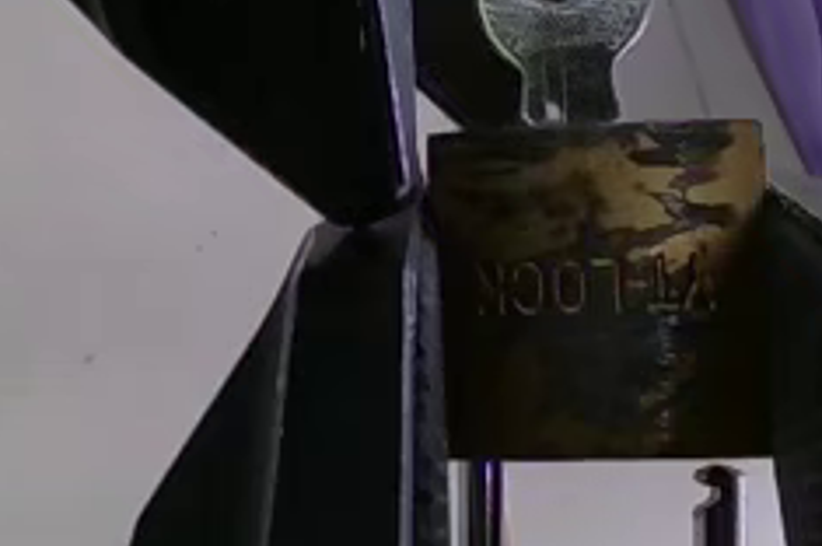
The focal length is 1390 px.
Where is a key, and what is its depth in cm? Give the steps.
Location: (554, 12)
Edges: (480, 12), (648, 12)
Size in pixels = 648 − 480 = 168 px
Actual size ≈ 1.2 cm
Distance from the camera = focal length × actual size / size in pixels = 1390 × 1.2 / 168 = 9.9 cm
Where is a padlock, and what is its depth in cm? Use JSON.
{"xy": [596, 288], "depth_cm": 9.3}
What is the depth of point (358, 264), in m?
0.083
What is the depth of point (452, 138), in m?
0.095
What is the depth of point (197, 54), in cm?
9.3
